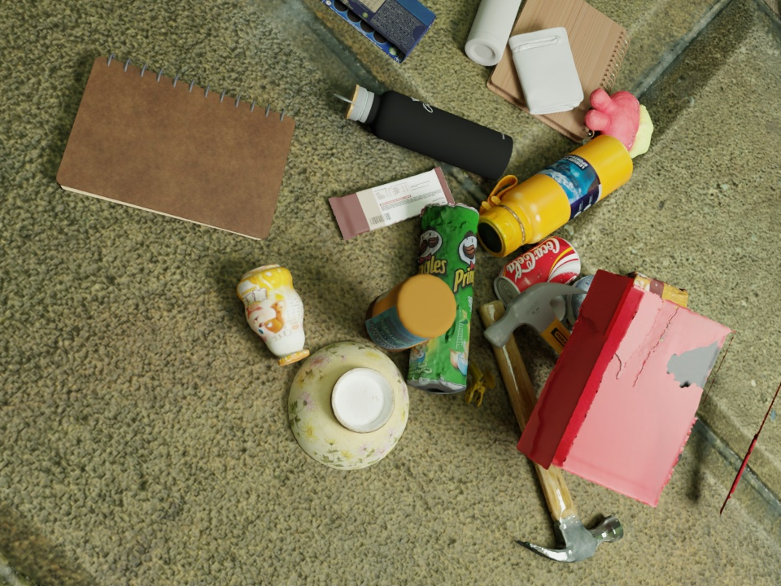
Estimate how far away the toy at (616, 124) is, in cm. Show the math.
Edge pixels: (589, 97), (651, 138)
Actual size across the view: about 10.5 cm
Apparent size = sqrt((651 - 589)^2 + (138 - 97)^2) = 74 px
Focal length: about 750 px
Depth = focal length * actual size / apparent size = 750 * 10.5 / 74 = 106.4 cm
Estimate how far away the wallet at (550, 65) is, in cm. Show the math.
Edge pixels: (535, 31), (558, 112)
Actual size across the view: about 11.7 cm
Apparent size = sqrt((558 - 535)^2 + (112 - 31)^2) = 84 px
Depth = focal length * actual size / apparent size = 750 * 11.7 / 84 = 104.5 cm
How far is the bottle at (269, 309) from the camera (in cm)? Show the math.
Edge pixels: (256, 267), (292, 363)
Actual size across the view: about 11.3 cm
Apparent size = sqrt((292 - 256)^2 + (363 - 267)^2) = 103 px
Depth = focal length * actual size / apparent size = 750 * 11.3 / 103 = 82.3 cm
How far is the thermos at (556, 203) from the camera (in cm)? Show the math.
Edge pixels: (478, 228), (632, 160)
Actual size across the view: about 22.3 cm
Apparent size = sqrt((632 - 478)^2 + (228 - 160)^2) = 168 px
Depth = focal length * actual size / apparent size = 750 * 22.3 / 168 = 99.6 cm
